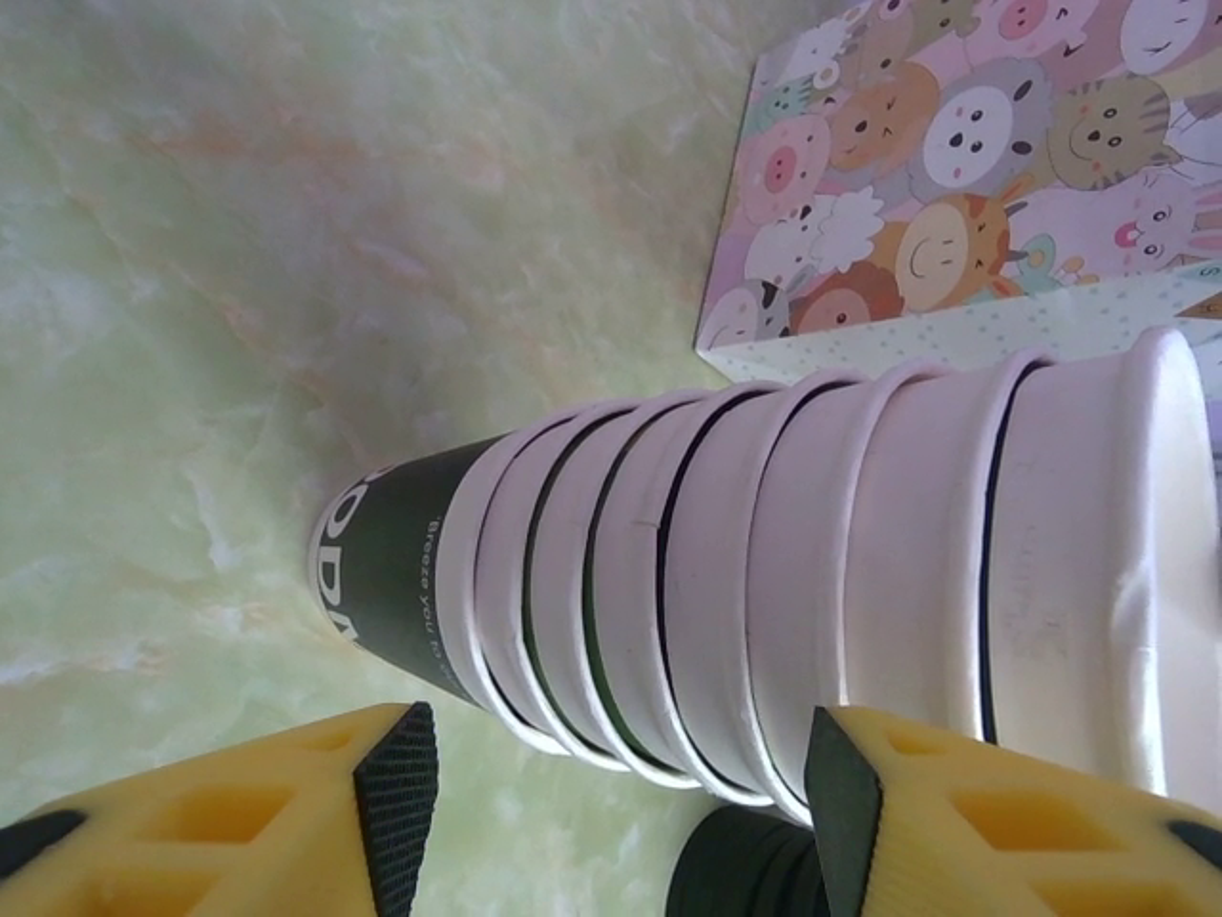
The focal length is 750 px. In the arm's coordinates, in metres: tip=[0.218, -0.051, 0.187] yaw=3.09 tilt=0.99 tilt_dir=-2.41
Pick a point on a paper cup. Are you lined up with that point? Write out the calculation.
Paper cup: at (1104, 602)
Spot straight below the gripper: (172, 607)
Error right in the image ≈ 0.028 m
Error up in the image ≈ 0.012 m
Image right, in the arm's axes = (cos(yaw), sin(yaw)) = (cos(3.09), sin(3.09)) = (-0.999, 0.052)
Image up, in the arm's axes = (-sin(yaw), cos(yaw)) = (-0.052, -0.999)
Move = error right × image right + error up × image up = 0.028 × (-0.999, 0.052) + 0.012 × (-0.052, -0.999) = (-0.029, -0.011) m
Goal = tip + move = (0.218, -0.051) + (-0.029, -0.011) = (0.189, -0.062) m
Length of the move = √((-0.029)² + (-0.011)²) = 0.031 m
Lined up (within 0.02 m)? 0.031 ≥ 0.02, so no
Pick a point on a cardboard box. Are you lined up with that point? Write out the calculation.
Cardboard box: at (982, 180)
Spot straight below the gripper: (172, 607)
Error right in the image ≈ 0.256 m
Error up in the image ≈ 0.177 m
Image right, in the arm's axes = (cos(yaw), sin(yaw)) = (cos(3.09), sin(3.09)) = (-0.999, 0.052)
Image up, in the arm's axes = (-sin(yaw), cos(yaw)) = (-0.052, -0.999)
Move = error right × image right + error up × image up = 0.256 × (-0.999, 0.052) + 0.177 × (-0.052, -0.999) = (-0.265, -0.164) m
Goal = tip + move = (0.218, -0.051) + (-0.265, -0.164) = (-0.047, -0.215) m
Length of the move = √((-0.265)² + (-0.164)²) = 0.312 m
Lined up (within 0.02 m)? 0.312 ≥ 0.02, so no
